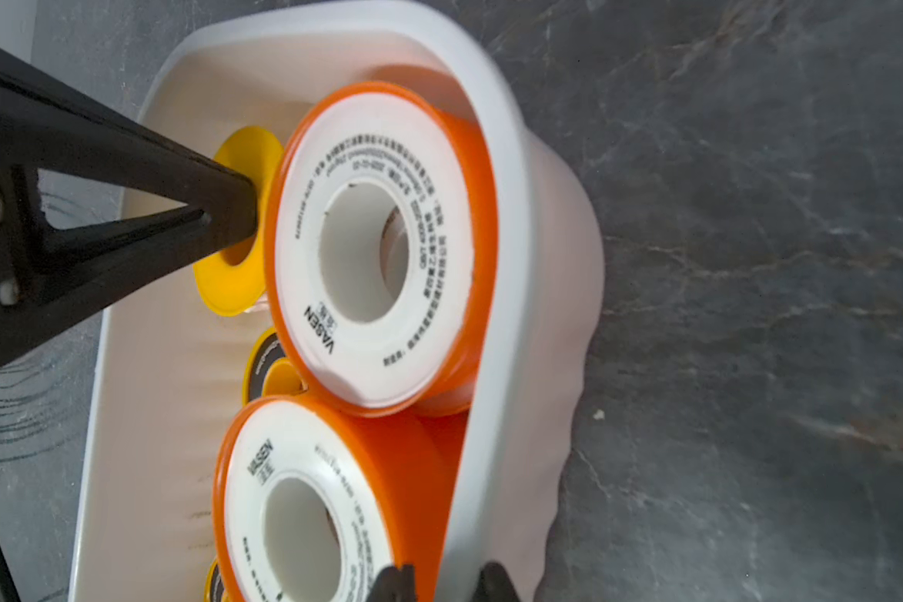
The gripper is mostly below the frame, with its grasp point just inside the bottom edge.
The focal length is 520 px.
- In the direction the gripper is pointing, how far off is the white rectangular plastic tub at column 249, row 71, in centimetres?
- Still 9.8 cm.
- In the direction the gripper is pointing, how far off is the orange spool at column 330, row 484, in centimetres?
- Still 2.9 cm.
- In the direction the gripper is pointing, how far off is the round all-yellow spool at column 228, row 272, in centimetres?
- Still 9.0 cm.
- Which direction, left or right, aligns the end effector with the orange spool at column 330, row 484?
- Left, judging by the image.
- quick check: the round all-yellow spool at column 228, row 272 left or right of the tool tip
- Hmm, left.
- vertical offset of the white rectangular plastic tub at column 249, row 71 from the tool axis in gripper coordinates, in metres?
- Move the gripper 0.075 m up.
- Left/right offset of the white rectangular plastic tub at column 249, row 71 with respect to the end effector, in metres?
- Around 0.057 m to the left.
